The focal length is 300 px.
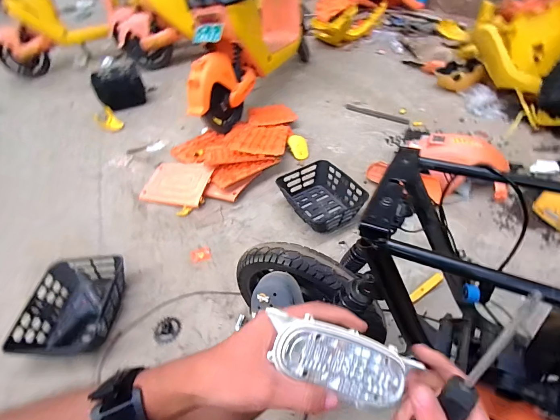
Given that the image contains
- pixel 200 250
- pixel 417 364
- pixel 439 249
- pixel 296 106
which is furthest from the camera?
pixel 296 106

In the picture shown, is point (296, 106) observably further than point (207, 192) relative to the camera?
Yes

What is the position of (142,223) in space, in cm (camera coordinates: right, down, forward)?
(-61.1, 5.8, 133.6)

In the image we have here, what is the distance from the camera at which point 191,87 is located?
1507 mm

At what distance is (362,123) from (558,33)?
110.3 centimetres

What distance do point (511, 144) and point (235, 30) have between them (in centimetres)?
153.1

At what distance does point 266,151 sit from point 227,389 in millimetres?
1264

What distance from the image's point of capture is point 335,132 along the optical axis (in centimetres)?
171.6

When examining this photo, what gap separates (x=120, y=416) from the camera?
9.04 inches

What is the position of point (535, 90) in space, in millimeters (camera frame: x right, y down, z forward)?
(1325, -618, 1567)

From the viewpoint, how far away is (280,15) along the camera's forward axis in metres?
2.21

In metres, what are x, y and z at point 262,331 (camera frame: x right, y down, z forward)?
(-0.015, 0.103, 0.257)

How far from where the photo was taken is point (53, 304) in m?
1.01

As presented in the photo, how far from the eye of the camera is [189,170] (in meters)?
1.49

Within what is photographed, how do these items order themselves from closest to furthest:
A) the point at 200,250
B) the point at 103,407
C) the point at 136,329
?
the point at 103,407, the point at 136,329, the point at 200,250

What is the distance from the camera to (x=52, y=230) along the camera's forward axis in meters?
1.37

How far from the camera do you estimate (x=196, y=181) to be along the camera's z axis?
1423mm

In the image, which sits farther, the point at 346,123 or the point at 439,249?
the point at 346,123

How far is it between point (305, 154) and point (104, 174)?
1.06 meters

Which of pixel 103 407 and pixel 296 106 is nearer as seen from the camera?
pixel 103 407

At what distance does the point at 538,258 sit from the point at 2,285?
2047mm

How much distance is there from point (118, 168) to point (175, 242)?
2.271ft

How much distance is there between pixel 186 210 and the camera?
1.33 m
